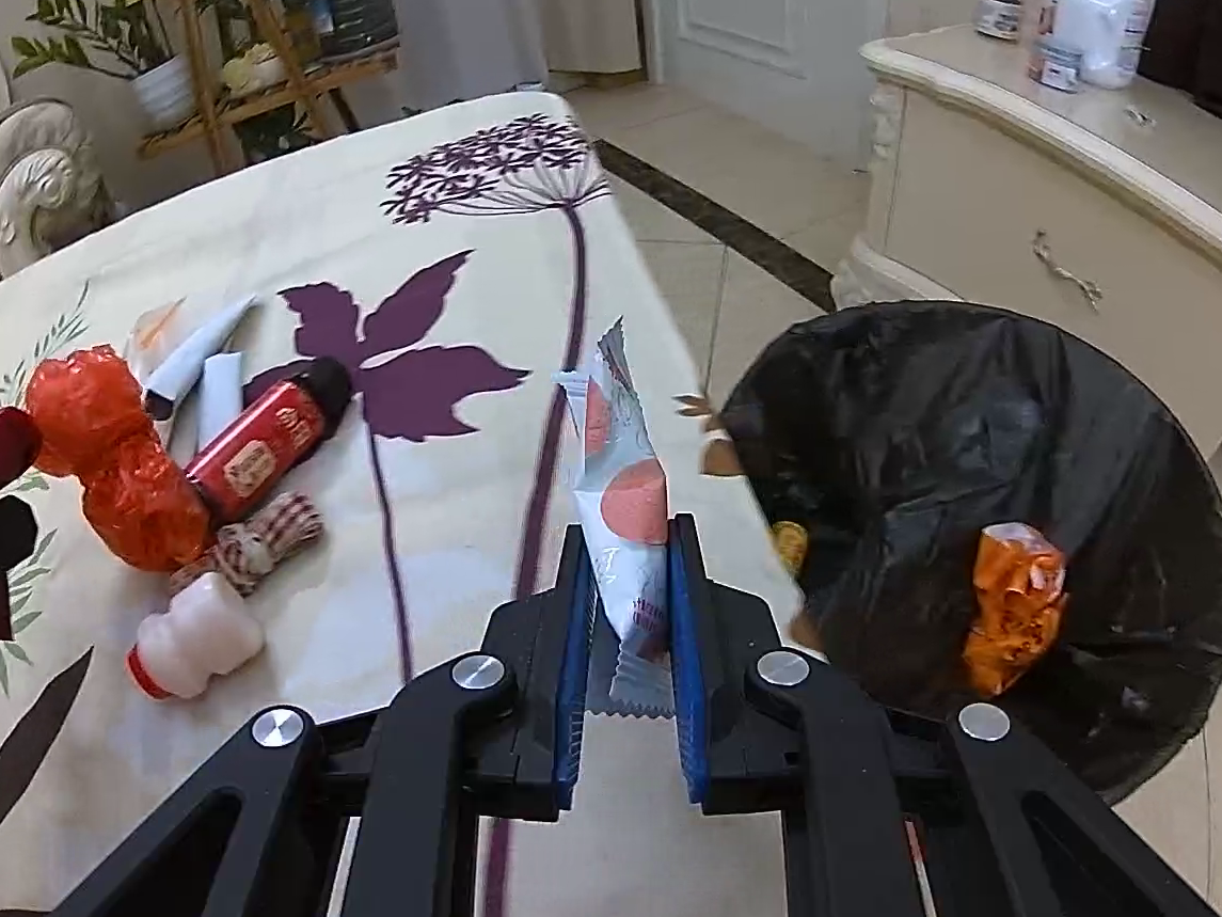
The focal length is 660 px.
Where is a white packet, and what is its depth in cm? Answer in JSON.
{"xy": [621, 483], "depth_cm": 11.3}
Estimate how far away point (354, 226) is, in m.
0.304
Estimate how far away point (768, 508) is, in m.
0.334
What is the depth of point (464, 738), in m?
0.067
